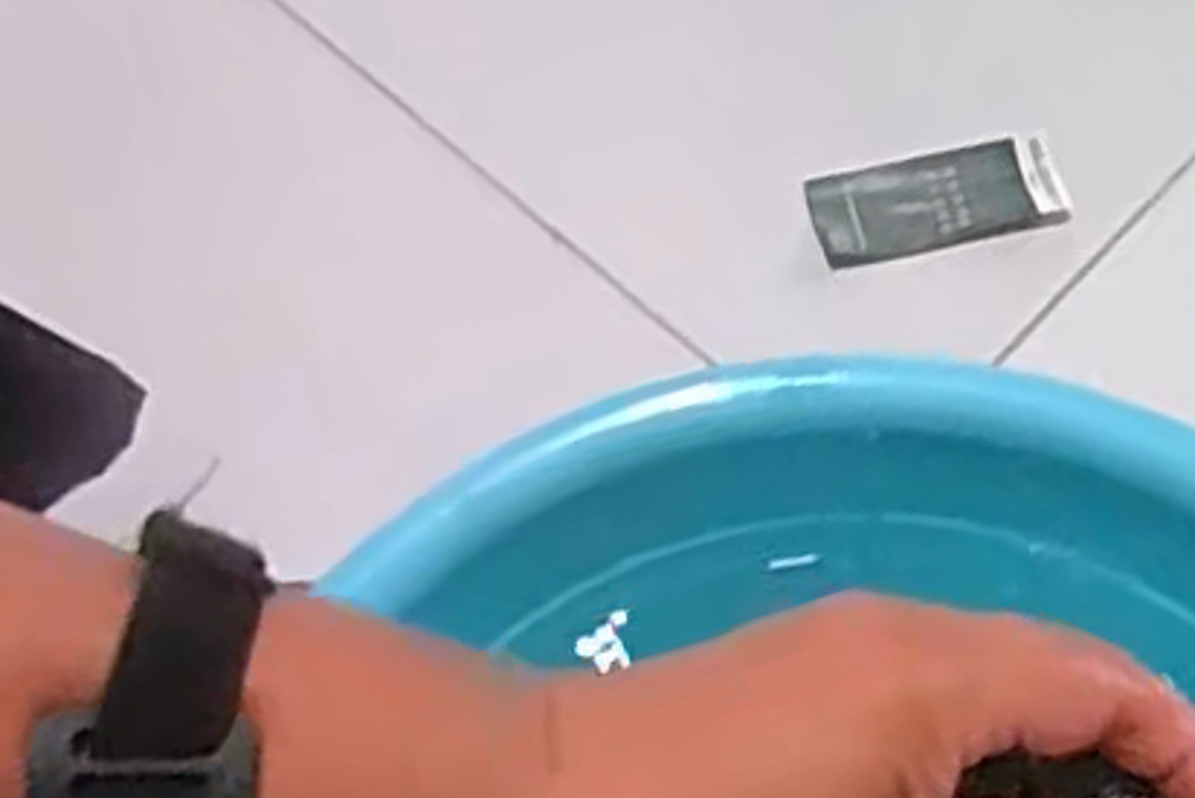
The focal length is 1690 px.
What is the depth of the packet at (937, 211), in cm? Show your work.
Edge pixels: (813, 228), (1059, 175)
Physical size ≈ 11.9 cm
Size in pixels = √((1059 - 813)² + (228 - 175)²) = 252 px
Distance = focal length × physical size / size in pixels = 1690 × 11.9 / 252 = 79.8 cm
